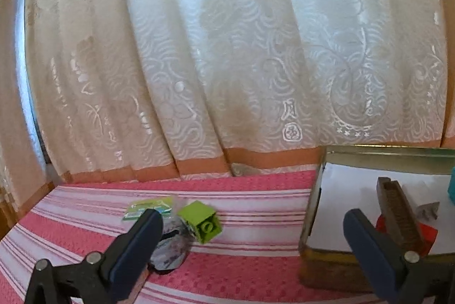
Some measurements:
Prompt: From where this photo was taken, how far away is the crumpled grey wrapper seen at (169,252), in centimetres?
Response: About 19 centimetres.

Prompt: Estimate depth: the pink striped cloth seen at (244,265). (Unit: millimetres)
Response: About 195 millimetres.

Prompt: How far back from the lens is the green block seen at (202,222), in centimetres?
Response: About 23 centimetres.

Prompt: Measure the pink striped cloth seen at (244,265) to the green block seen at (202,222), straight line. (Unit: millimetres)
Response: About 68 millimetres.

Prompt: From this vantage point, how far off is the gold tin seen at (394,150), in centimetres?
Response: About 27 centimetres.

